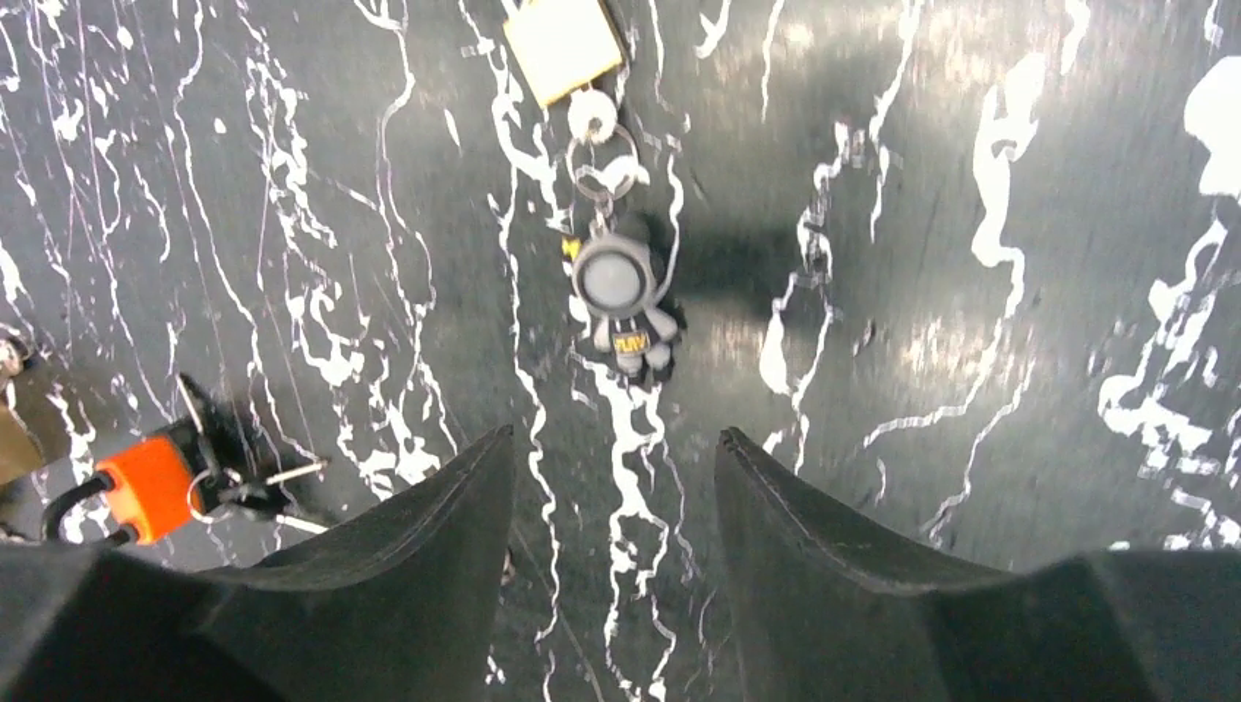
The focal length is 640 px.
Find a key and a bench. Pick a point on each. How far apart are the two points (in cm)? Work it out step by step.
Key: at (593, 116), depth ≈ 19.8 cm
Bench: at (953, 220), depth ≈ 18.0 cm
Gap in the image plane ≈ 11.0 cm
Depth gap = 19.8 − 18.0 = 1.8 cm
Total distance = √(gap in the image plane² + depth gap²) = √(11.0² + 1.8²) = 11.1 cm
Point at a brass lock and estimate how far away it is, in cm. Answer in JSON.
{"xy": [561, 44], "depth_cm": 18.5}
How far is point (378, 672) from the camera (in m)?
0.07
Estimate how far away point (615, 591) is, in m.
0.27
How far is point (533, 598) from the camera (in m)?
0.28
